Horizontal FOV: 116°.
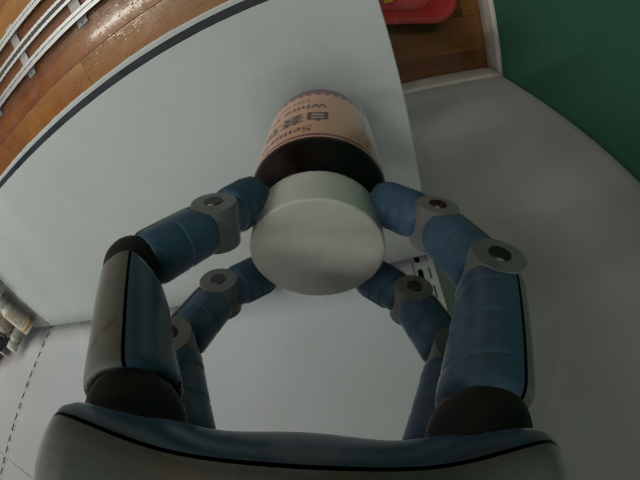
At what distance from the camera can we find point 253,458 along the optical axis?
29 mm

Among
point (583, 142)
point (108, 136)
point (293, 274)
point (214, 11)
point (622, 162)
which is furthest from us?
point (583, 142)

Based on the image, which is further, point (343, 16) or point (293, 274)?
point (343, 16)

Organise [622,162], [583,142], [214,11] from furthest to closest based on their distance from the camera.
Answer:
[583,142] → [622,162] → [214,11]

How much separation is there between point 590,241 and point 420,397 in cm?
52.3

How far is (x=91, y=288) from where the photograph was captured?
15.56 inches

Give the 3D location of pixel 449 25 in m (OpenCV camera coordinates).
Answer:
(0.468, -0.776, 0.895)

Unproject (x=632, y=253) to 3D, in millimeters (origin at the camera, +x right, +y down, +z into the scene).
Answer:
(515, 22, 339)

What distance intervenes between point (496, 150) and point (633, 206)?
0.34 m

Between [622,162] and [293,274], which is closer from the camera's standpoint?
[293,274]

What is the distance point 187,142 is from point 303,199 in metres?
0.19

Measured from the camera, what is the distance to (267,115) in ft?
0.76

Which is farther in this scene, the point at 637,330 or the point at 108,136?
the point at 637,330

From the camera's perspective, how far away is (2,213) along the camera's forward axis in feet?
0.95

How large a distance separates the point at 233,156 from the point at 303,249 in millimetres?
168

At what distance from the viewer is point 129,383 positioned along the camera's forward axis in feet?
0.13

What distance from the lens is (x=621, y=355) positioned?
0.854 ft

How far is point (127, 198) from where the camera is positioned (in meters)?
0.28

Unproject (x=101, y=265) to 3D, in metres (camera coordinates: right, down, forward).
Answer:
(-0.296, 0.035, 0.357)

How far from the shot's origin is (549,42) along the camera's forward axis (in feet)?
1.86

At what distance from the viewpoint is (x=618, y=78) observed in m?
0.38

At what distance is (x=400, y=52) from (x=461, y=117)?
0.40 metres

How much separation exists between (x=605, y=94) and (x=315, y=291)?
77.9 cm
